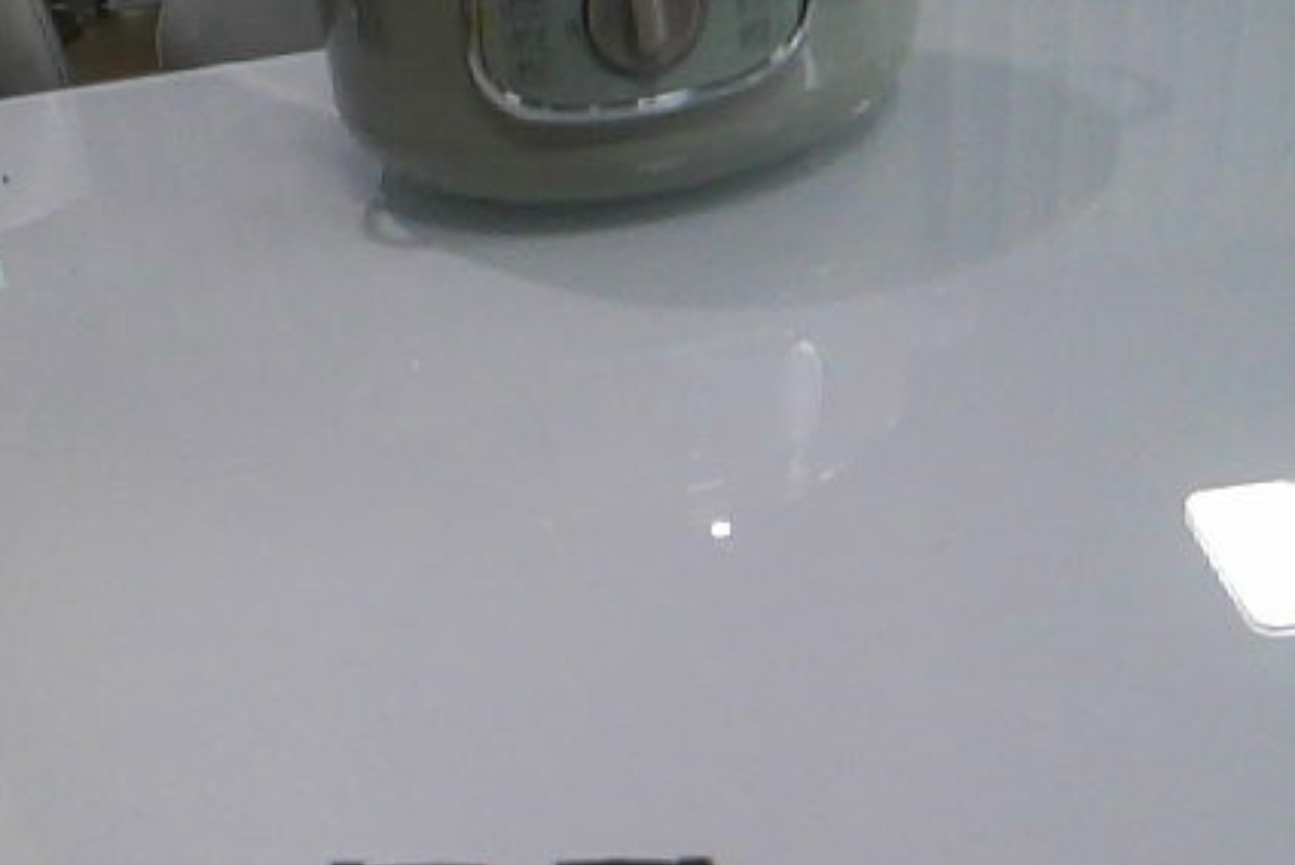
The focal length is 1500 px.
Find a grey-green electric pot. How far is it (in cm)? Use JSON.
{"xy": [548, 38], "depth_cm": 53.0}
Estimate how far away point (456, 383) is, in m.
0.506
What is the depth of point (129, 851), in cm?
34.8
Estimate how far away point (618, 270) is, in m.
0.557
